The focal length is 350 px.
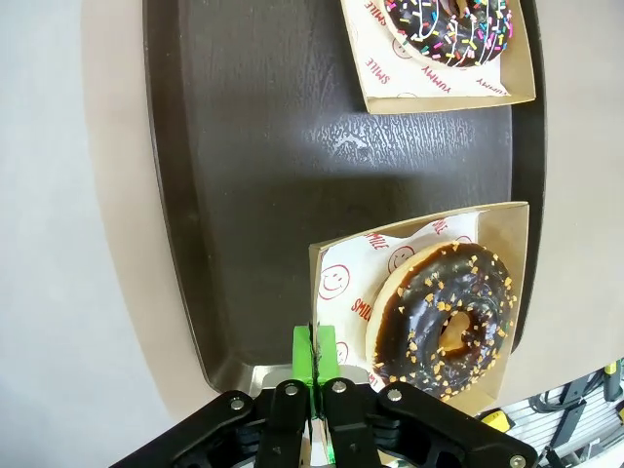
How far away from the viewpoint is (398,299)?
0.15m

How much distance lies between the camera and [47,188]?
0.805 ft

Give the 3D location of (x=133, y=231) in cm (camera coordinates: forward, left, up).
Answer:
(26.1, 14.4, 0.6)

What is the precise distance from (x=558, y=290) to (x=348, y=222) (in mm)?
236

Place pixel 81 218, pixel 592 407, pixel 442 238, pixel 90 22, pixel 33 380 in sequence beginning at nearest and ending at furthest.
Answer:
pixel 442 238 < pixel 90 22 < pixel 81 218 < pixel 33 380 < pixel 592 407

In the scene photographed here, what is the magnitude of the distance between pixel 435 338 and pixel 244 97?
195mm

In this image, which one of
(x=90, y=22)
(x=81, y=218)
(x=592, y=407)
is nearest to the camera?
(x=90, y=22)

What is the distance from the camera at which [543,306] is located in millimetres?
302

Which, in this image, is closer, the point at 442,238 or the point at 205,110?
the point at 442,238

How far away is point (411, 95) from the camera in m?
0.22

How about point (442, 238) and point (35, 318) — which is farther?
point (35, 318)

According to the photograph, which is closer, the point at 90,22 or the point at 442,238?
the point at 442,238

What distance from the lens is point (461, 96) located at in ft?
0.72

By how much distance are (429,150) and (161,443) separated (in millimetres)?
243

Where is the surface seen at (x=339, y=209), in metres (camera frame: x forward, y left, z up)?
(0.258, -0.021, 0.022)

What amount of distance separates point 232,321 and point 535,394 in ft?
1.22

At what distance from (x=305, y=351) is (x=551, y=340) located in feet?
1.11

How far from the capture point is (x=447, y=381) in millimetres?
170

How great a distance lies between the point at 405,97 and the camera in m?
0.22

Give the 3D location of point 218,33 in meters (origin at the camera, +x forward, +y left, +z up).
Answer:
(0.213, 0.065, 0.144)

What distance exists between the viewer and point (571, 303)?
0.997 feet

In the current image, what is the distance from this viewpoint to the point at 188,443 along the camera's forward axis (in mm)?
75

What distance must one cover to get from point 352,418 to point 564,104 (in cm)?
31.1
